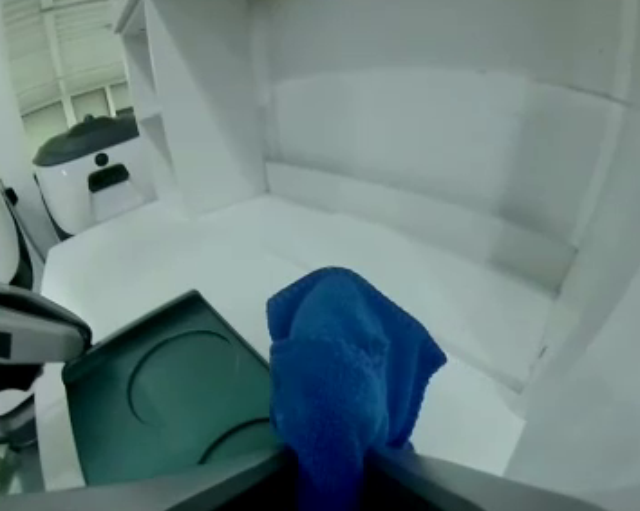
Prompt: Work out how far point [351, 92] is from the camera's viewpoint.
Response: I'd say 487mm.

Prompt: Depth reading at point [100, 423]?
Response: Point [100, 423] sits about 131mm away.

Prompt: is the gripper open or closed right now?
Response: it's closed on something it's holding.

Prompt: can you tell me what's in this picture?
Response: a gripper holds a blue cloth over a white surface, next to a dark green tray with another robot arm's end at its edge, and there's a white and dark grey machine-like object in the background.

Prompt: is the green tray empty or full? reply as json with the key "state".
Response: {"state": "empty"}

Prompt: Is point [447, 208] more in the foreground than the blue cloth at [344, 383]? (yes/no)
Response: No

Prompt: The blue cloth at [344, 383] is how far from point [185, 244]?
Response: ~506mm

